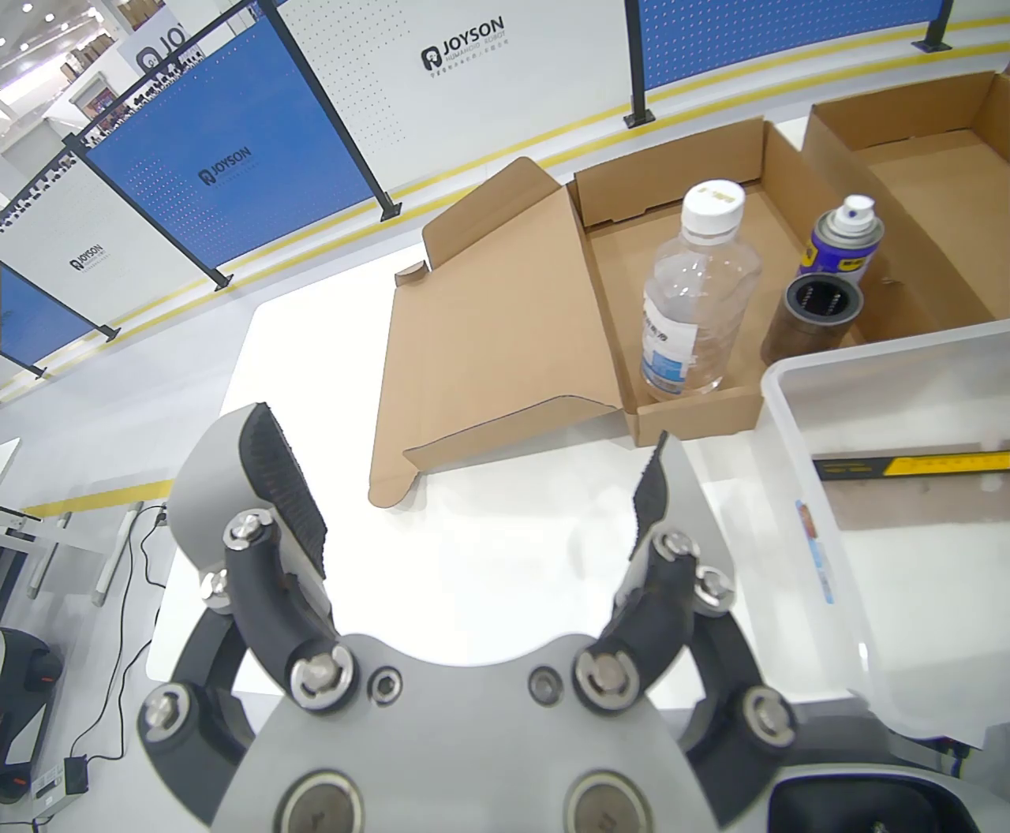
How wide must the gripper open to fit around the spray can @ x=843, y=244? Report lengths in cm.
That'd be about 4.6cm.
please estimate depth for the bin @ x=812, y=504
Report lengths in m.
That's 0.195m.
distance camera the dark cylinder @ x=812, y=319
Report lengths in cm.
Roughly 25.7cm from the viewpoint.
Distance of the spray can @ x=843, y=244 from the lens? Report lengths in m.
The spray can @ x=843, y=244 sits about 0.251m away.
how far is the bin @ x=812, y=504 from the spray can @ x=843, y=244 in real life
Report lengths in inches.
About 7.8in, straight-line.
